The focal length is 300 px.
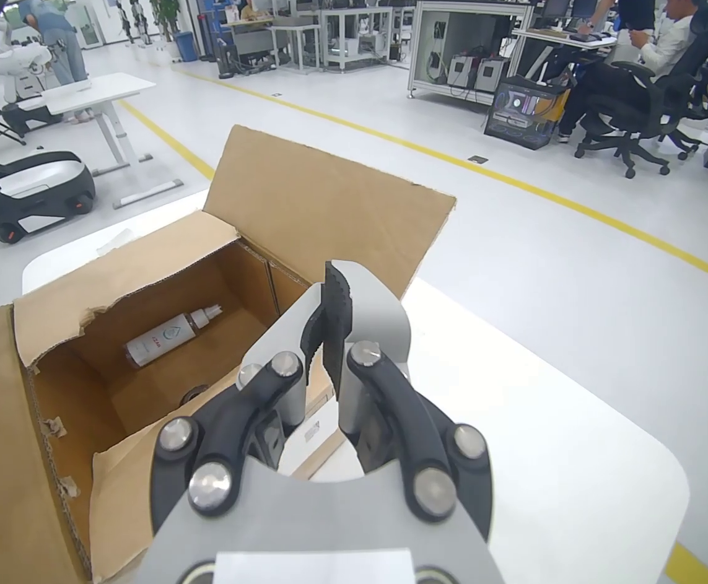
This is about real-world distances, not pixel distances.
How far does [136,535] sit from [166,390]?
0.249 m

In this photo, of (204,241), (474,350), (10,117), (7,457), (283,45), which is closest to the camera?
(7,457)

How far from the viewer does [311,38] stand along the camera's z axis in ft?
13.187

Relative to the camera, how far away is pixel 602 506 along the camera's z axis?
29.8cm

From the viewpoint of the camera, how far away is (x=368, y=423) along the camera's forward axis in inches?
3.29

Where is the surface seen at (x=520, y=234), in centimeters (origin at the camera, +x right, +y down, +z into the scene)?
(86.8, -29.8, 162.3)

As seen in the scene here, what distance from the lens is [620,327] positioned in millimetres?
1221

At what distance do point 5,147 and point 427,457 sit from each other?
4798mm

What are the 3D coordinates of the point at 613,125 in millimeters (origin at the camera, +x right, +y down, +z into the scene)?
(1876, -1198, 2141)

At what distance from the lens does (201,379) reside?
0.383 m

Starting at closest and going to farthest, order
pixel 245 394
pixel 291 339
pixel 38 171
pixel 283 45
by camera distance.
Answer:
pixel 245 394
pixel 291 339
pixel 38 171
pixel 283 45

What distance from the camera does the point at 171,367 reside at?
39.6cm

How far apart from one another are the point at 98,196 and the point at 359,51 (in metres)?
4.235

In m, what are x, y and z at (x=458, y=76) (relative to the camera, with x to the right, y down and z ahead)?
(1.057, -2.205, 3.029)

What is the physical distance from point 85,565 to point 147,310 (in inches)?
11.94

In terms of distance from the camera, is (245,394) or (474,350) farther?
(474,350)

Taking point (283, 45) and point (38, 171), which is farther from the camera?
point (283, 45)

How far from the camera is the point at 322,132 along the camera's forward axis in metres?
2.643

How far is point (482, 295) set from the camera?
1.331 meters

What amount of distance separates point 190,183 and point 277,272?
2.152 meters

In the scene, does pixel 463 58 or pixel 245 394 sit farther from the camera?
pixel 463 58

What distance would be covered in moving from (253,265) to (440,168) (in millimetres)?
2114

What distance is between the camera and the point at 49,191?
1535mm
